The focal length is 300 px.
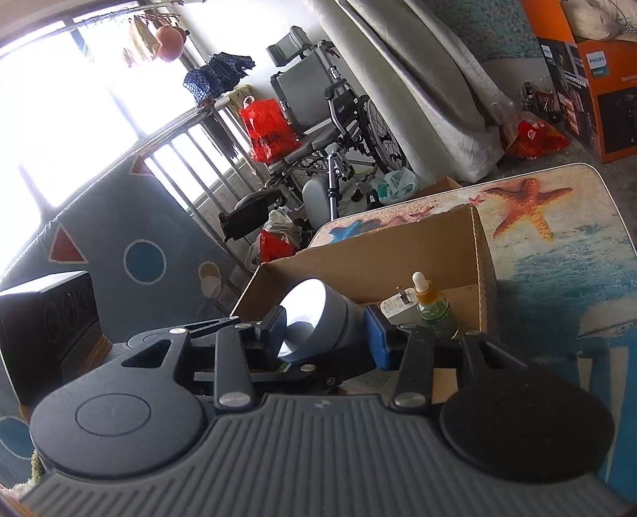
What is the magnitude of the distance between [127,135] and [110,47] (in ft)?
2.262

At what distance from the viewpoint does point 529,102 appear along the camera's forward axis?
128.2 centimetres

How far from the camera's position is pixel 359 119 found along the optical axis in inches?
55.93

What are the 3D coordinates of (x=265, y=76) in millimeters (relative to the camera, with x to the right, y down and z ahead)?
(-417, -1197, 1864)

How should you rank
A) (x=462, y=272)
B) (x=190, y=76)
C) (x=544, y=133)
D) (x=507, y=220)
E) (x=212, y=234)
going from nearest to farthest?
(x=462, y=272), (x=507, y=220), (x=544, y=133), (x=190, y=76), (x=212, y=234)

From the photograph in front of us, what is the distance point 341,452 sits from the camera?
0.043 meters

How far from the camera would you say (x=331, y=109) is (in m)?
1.266

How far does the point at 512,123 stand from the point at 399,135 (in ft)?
1.882

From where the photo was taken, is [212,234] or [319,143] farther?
[212,234]

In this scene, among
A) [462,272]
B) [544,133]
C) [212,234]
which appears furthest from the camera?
[212,234]

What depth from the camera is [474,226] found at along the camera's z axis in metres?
0.245

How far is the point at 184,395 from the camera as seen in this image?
2.10 inches

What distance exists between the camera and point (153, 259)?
1.280 metres

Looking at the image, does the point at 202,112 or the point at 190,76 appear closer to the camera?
the point at 190,76

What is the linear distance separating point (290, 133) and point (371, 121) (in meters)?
0.416

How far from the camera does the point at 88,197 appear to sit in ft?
3.463

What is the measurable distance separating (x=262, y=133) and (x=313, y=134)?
30.9 centimetres

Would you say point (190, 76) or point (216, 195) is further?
point (216, 195)

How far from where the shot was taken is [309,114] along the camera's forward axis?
5.607ft

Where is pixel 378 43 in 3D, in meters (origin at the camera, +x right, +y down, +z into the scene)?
(0.203, -0.748, 0.919)

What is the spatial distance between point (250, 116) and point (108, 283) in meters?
1.046

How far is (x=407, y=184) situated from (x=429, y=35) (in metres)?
0.669

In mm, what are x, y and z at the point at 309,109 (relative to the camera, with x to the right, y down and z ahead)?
(-86, -818, 1682)
